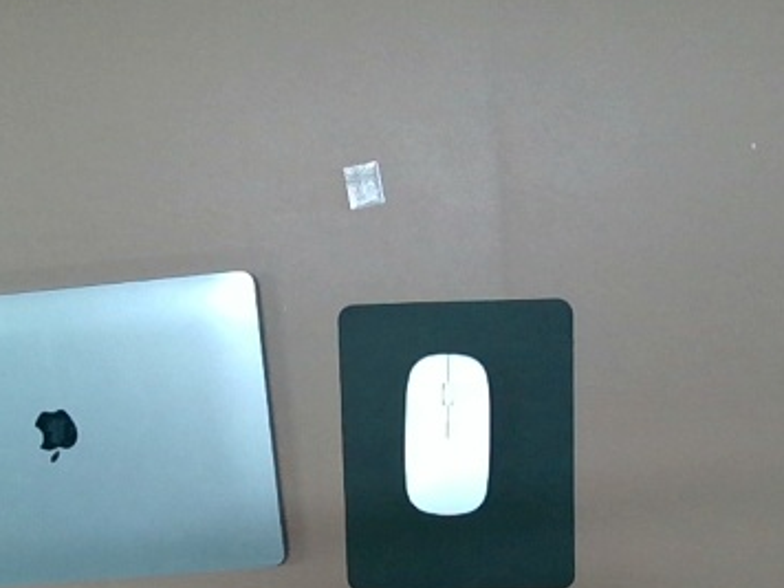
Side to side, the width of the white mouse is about 5.9 cm.
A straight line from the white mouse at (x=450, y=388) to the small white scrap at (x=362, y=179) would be 15.8 cm long.
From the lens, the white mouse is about 60.0 cm away.
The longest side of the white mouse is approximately 11.3 cm.
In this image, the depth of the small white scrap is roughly 59.2 cm.
